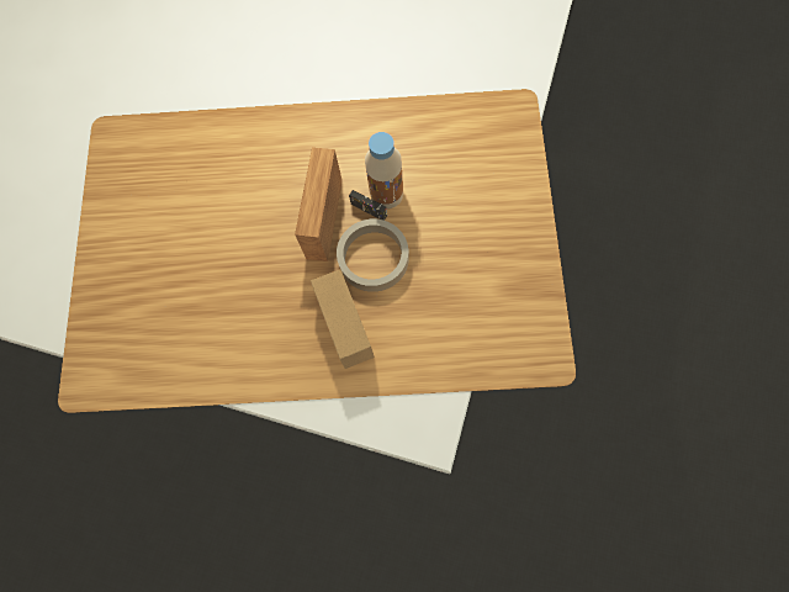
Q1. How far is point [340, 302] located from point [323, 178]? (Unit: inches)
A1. 6.3 inches

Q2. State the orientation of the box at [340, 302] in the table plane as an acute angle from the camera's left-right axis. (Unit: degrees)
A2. 68 deg

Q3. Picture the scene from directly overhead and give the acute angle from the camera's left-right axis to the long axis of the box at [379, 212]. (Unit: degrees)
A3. 30 deg

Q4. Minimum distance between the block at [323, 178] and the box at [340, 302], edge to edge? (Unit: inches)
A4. 1.5 inches

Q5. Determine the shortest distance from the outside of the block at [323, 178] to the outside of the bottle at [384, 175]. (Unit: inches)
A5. 1.6 inches

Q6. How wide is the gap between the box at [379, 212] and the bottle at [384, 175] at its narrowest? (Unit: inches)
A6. 0.2 inches

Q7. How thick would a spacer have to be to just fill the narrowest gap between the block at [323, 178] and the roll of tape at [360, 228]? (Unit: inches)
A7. 0.5 inches

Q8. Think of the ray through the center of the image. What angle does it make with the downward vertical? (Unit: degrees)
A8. 19 deg

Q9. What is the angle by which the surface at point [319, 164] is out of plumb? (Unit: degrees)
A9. 90 deg

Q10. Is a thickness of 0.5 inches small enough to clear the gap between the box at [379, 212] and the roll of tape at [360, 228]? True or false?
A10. False

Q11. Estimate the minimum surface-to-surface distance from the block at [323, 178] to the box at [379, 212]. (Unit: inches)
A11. 0.7 inches

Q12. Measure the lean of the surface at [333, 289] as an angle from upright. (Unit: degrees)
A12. 90 deg

